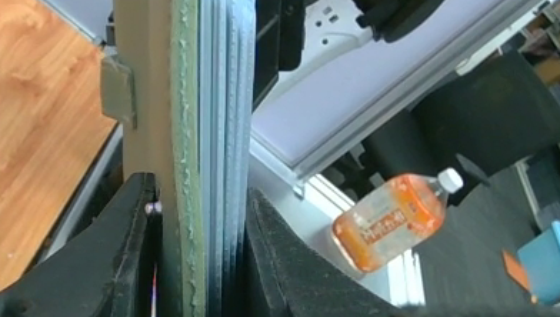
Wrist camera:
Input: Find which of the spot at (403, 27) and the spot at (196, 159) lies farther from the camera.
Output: the spot at (403, 27)
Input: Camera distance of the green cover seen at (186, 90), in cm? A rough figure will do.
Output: roughly 10 cm
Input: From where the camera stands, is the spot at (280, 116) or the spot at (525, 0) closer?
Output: the spot at (525, 0)
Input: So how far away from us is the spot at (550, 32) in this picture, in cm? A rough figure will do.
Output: roughly 618 cm
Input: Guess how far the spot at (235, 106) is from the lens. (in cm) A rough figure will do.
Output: roughly 11 cm
